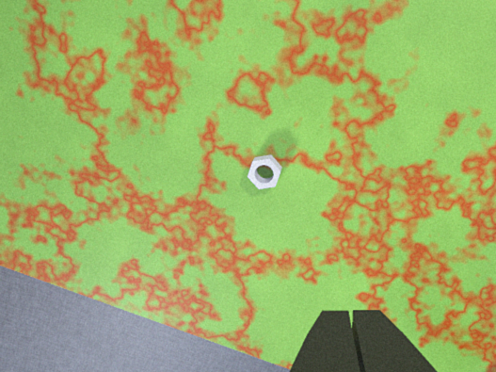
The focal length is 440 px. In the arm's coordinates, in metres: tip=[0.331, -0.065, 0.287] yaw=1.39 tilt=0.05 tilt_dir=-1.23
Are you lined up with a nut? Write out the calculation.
Nut: at (258, 178)
Spot straight below the gripper: (332, 136)
Gap right in the image ≈ -0.049 m
Gap up in the image ≈ -0.027 m
Image right, in the arm's axes = (cos(yaw), sin(yaw)) = (cos(1.39), sin(1.39)) = (0.180, 0.984)
Image up, in the arm's axes = (-sin(yaw), cos(yaw)) = (-0.984, 0.180)
Move = gap right × image right + gap up × image up = -0.049 × (0.180, 0.984) + (-0.027) × (-0.984, 0.180) = (0.018, -0.053) m
Goal = tip + move = (0.331, -0.065) + (0.018, -0.053) = (0.349, -0.118) m
Length of the move = √(0.018² + (-0.053)²) = 0.056 m
Lined up (within 0.02 m)? 0.056 ≥ 0.02, so no
